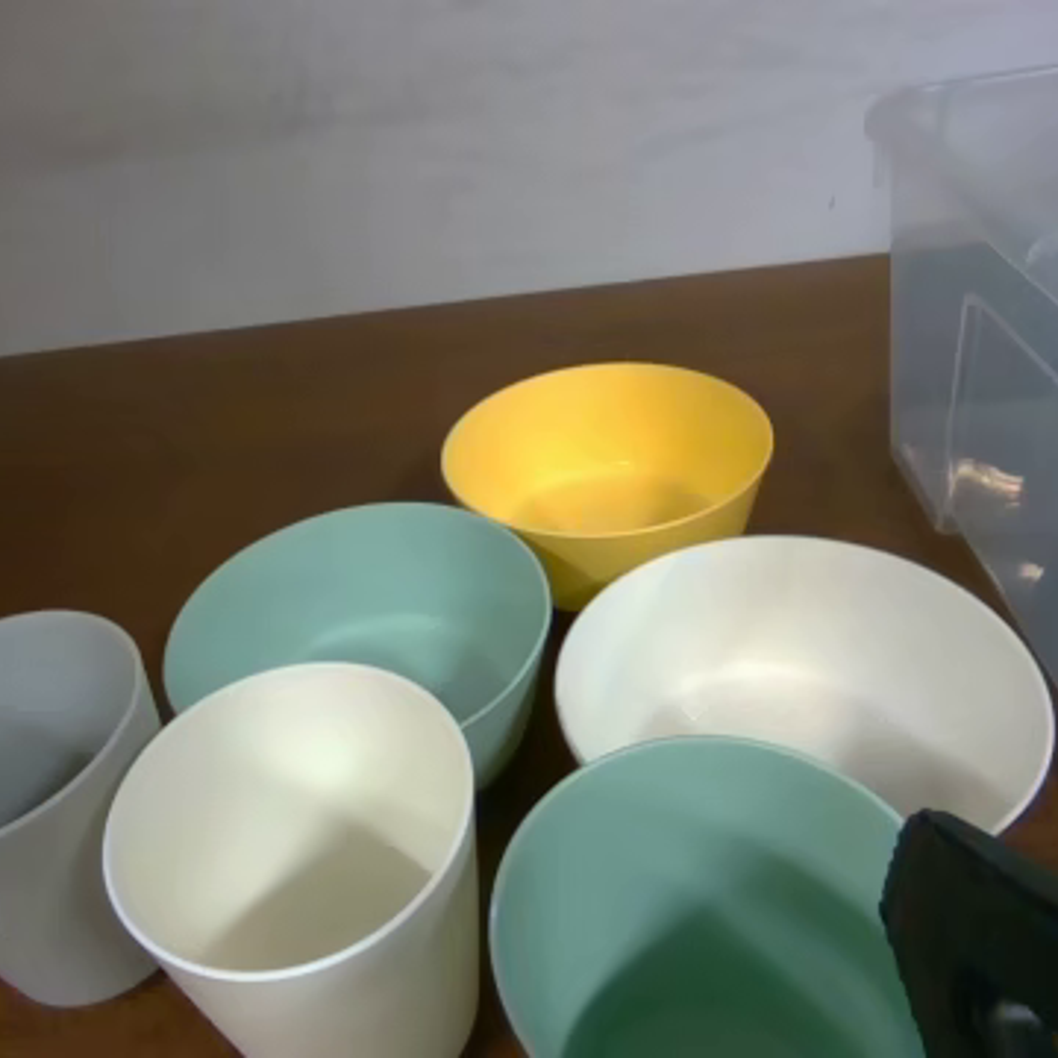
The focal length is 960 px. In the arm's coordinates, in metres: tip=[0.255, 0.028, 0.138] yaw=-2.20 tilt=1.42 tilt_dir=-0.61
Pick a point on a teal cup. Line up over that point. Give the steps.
Teal cup: at (706, 927)
Going straight down, the gripper lands: below the picture
Error right in the picture ≈ 0.041 m
Error up in the picture ≈ 0.064 m
Picture right, in the arm's axes = (cos(yaw), sin(yaw)) = (cos(-2.20), sin(-2.20)) = (-0.589, -0.808)
Picture up, in the arm's axes = (-sin(yaw), cos(yaw)) = (0.808, -0.589)
Move = error right * picture right + error up * picture up = 0.041 * (-0.589, -0.808) + 0.064 * (0.808, -0.589) = (0.028, -0.071) m
New position = tip + move = (0.255, 0.028) + (0.028, -0.071) = (0.283, -0.043) m
Distance to move = sqrt(0.028^2 + (-0.071)^2) = 0.076 m
Lined up already (within 0.02 m)? 0.076 >= 0.02, so no
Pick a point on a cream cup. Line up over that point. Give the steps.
Cream cup: at (289, 853)
Going straight down, the gripper lands: below the picture
Error right in the picture ≈ -0.055 m
Error up in the picture ≈ 0.087 m
Picture right, in the arm's axes = (cos(yaw), sin(yaw)) = (cos(-2.20), sin(-2.20)) = (-0.589, -0.808)
Picture up, in the arm's axes = (-sin(yaw), cos(yaw)) = (0.808, -0.589)
Move = error right * picture right + error up * picture up = -0.055 * (-0.589, -0.808) + 0.087 * (0.808, -0.589) = (0.103, -0.007) m
New position = tip + move = (0.255, 0.028) + (0.103, -0.007) = (0.358, 0.021) m
Distance to move = sqrt(0.103^2 + (-0.007)^2) = 0.103 m
Lined up already (within 0.02 m)? 0.103 >= 0.02, so no
